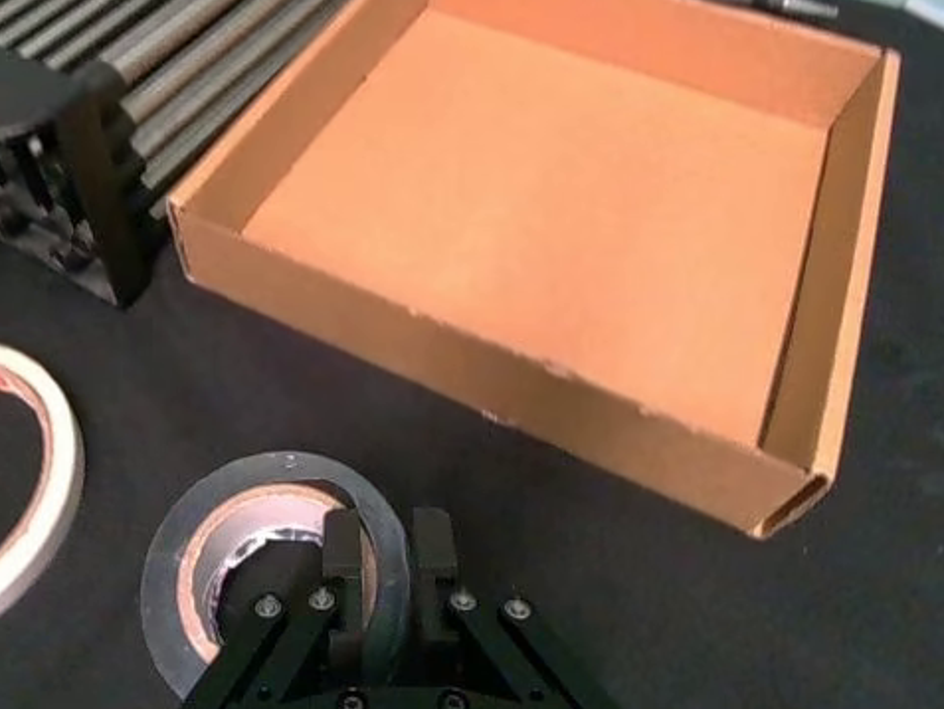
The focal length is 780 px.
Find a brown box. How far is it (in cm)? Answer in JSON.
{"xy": [572, 195], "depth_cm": 30.3}
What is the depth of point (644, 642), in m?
0.20
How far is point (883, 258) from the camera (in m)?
0.29
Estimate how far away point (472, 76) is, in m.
0.35
